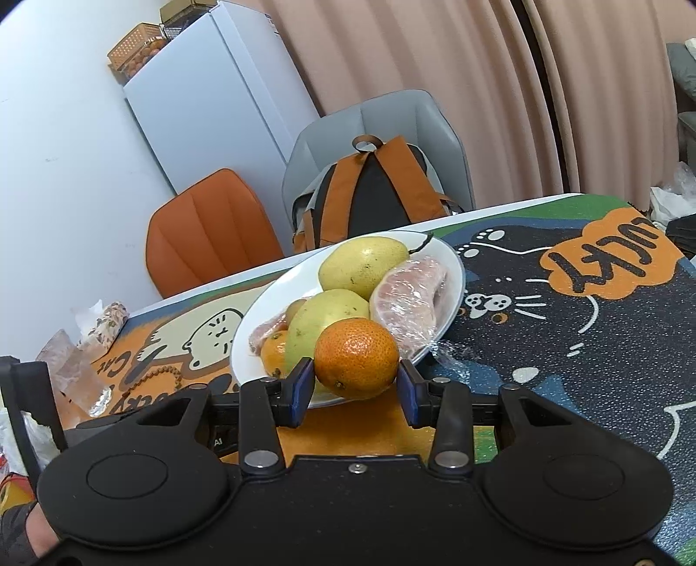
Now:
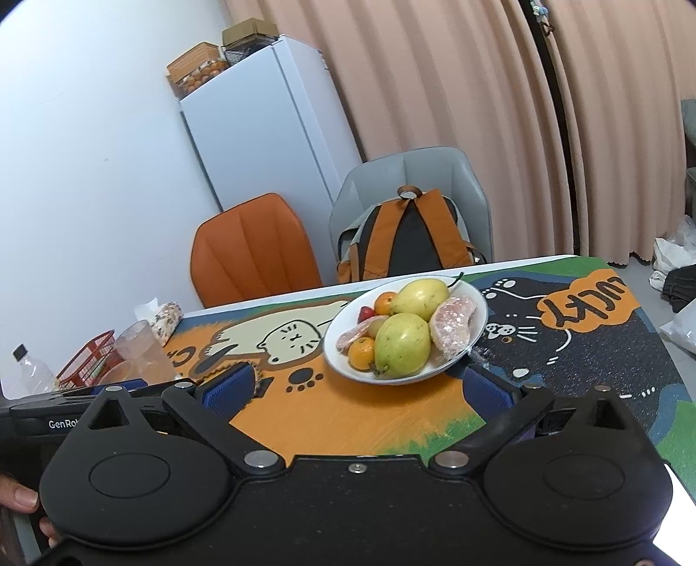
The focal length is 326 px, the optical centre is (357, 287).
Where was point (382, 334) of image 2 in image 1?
[293, 326]
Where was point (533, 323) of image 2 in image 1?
[538, 289]
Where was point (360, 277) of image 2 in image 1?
[314, 248]
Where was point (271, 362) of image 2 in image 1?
[192, 366]
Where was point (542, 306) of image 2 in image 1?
[547, 263]
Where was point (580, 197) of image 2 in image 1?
[568, 145]
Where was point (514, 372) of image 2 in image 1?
[515, 375]
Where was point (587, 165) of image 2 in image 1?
[571, 111]
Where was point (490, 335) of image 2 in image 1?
[474, 313]
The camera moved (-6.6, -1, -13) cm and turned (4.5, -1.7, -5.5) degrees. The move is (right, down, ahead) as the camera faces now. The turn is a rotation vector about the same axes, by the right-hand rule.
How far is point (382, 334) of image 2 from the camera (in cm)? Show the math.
In image 1: (293, 326)
Lens distortion: small
Corrected for the turn = (293, 326) rotated by (-4.5, 1.7, 5.5) degrees = (298, 346)
Parallax in x = 298 - 382 = -84 px
Pixels from centre = 298 - 357 = -59 px
Depth = (focal length * move right - pixels from centre * move ahead) / parallax = (326 * (-6.6) - (-59) * (-13)) / (-84) = (-2151.6 - 767) / (-84) = -2918.6 / (-84) = 34.7 cm
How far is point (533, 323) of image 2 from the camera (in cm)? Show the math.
In image 1: (538, 289)
Lens distortion: too large to triangulate
Depth by eye: about 35.8 cm
